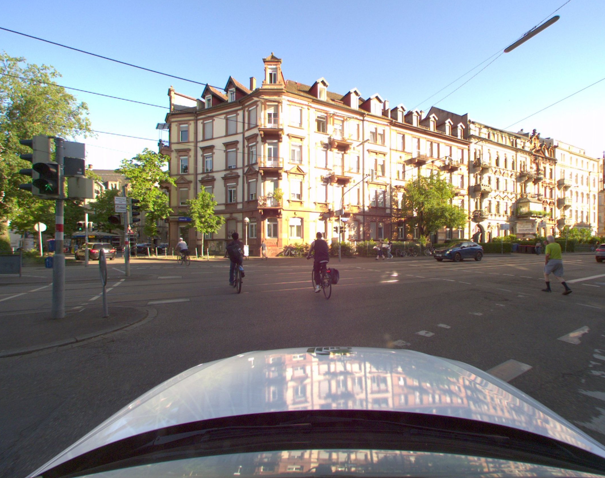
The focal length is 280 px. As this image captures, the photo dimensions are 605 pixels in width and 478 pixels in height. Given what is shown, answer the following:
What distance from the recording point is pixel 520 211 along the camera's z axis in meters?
42.1

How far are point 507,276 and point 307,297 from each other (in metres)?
9.77

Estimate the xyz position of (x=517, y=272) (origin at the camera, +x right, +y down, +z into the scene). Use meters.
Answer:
(10.67, 1.66, 12.76)

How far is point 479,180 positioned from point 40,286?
4636cm

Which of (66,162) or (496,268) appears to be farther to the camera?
(496,268)

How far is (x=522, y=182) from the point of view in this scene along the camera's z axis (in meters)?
43.0

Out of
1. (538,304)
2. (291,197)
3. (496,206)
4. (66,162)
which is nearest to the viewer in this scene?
(66,162)

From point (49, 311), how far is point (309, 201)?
23.2m

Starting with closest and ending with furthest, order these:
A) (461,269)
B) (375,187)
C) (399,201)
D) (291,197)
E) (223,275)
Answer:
(223,275)
(461,269)
(291,197)
(375,187)
(399,201)

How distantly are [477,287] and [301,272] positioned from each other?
7.84 meters

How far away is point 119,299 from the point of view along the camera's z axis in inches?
293

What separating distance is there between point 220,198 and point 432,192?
73.4ft

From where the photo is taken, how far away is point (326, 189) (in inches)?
1141

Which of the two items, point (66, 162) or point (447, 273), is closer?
point (66, 162)

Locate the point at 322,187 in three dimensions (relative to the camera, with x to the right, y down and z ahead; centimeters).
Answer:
(226, -532, 2887)

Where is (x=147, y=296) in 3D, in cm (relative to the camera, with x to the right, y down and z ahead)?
(-417, 154, 788)

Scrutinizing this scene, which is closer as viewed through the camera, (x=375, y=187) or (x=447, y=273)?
(x=447, y=273)

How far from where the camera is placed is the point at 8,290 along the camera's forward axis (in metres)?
9.28

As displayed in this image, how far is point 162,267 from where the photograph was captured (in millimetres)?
17174

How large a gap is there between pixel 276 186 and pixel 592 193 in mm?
69392

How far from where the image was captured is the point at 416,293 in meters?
7.71

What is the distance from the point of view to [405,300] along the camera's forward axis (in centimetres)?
701

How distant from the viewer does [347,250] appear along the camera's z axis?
25.4m
